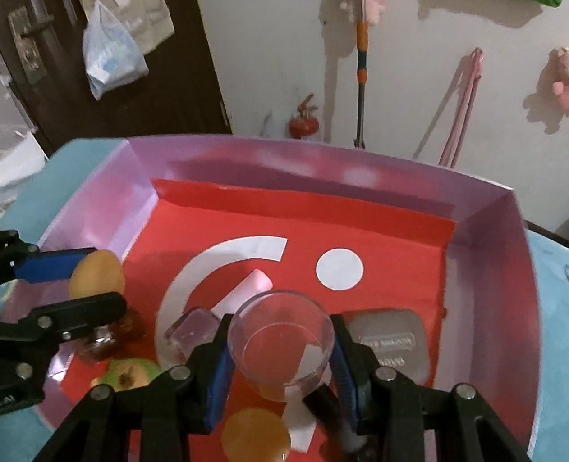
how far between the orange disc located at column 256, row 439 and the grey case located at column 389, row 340 3.5 inches
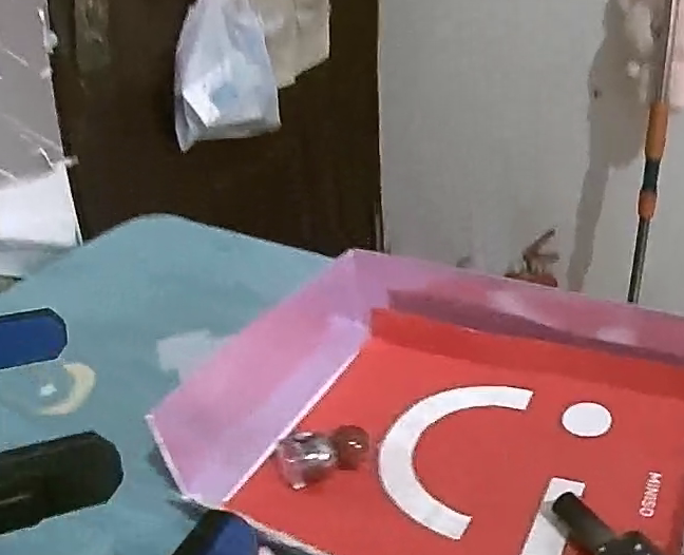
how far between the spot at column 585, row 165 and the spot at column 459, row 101 12.7 inches
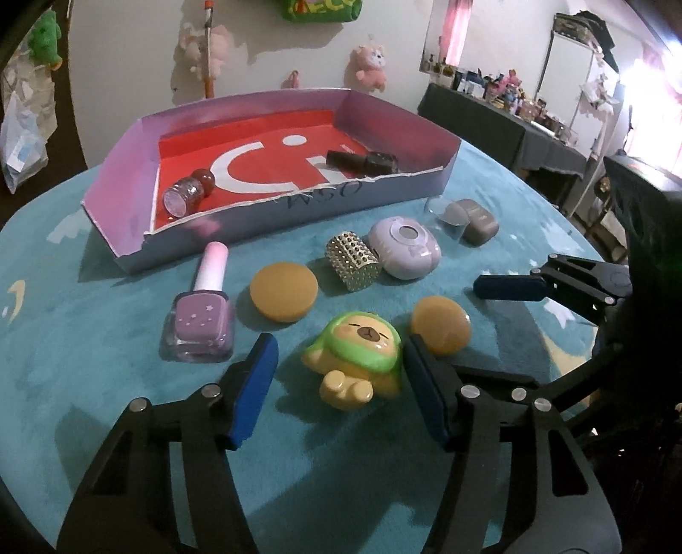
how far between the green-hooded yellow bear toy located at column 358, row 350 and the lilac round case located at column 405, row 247 3.4 inches
